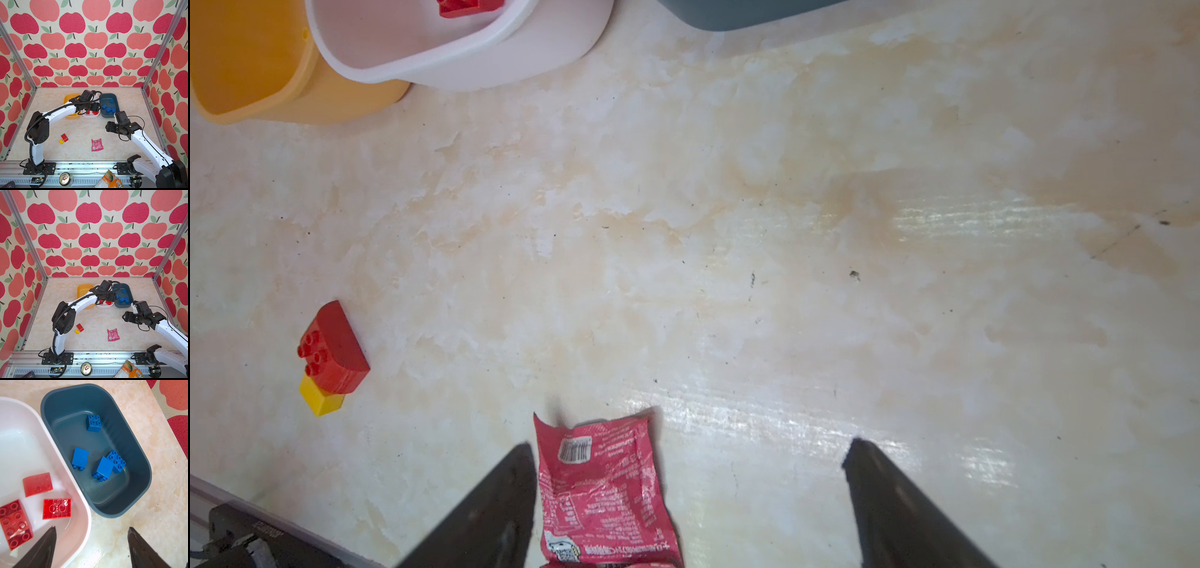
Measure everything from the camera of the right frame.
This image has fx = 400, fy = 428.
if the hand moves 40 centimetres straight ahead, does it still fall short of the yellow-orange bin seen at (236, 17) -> no
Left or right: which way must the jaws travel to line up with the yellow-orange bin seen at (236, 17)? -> left
